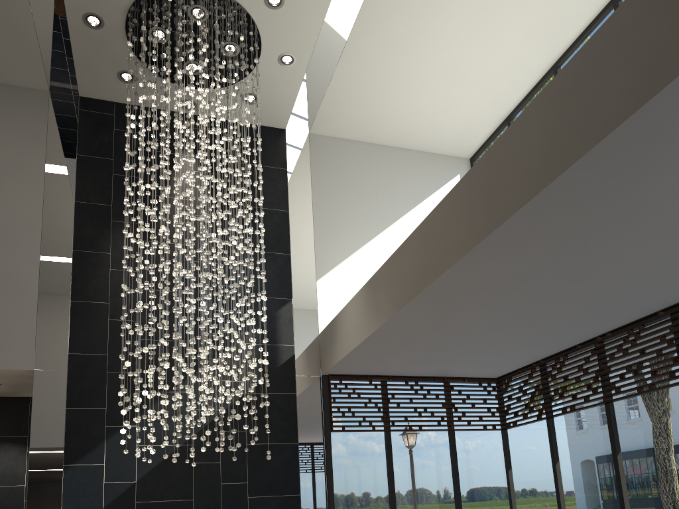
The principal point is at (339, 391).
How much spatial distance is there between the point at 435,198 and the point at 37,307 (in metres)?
4.98

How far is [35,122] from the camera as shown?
6113mm

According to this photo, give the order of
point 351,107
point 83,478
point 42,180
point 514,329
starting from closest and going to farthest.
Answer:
point 514,329, point 83,478, point 42,180, point 351,107

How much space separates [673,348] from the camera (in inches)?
190

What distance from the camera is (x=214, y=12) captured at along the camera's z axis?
17.6 ft

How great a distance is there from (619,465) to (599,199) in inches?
124

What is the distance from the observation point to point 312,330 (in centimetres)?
661

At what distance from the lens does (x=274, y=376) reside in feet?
20.8

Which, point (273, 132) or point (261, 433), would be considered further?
point (273, 132)

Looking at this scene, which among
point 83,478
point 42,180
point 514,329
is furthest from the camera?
point 42,180

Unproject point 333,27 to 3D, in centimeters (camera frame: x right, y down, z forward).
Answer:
(-6, -358, 562)

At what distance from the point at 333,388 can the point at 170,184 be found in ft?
9.66

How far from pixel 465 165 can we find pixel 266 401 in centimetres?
483

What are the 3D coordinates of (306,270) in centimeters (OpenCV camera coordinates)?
(-39, -144, 674)

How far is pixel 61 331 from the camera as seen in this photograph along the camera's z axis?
18.9ft

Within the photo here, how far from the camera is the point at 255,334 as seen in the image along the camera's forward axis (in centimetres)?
638

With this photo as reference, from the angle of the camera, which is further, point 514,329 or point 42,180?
point 42,180

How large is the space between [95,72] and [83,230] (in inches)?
65.4

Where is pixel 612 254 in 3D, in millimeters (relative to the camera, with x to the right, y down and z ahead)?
(1760, -884, 3687)

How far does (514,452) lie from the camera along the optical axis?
6.88 metres

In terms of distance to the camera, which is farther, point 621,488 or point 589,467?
point 589,467

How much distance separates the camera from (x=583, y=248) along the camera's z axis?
3.56 metres

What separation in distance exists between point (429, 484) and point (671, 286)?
333cm
